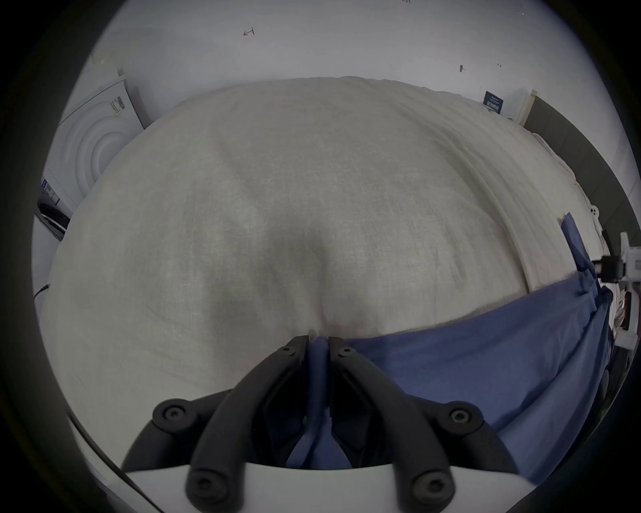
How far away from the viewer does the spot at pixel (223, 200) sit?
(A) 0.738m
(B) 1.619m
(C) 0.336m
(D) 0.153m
(D)
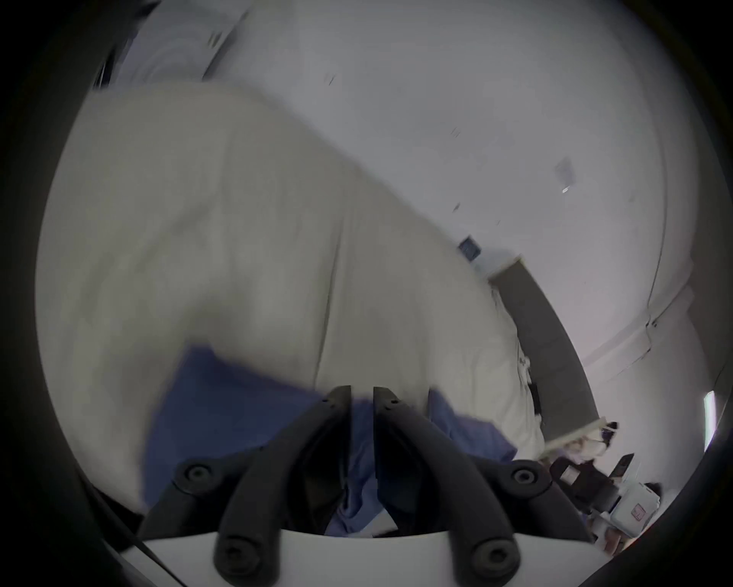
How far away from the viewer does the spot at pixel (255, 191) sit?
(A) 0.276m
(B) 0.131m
(A)
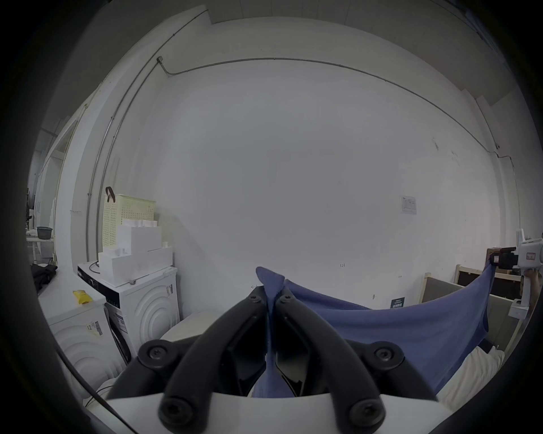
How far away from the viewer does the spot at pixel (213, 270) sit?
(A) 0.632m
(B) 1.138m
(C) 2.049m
(B)
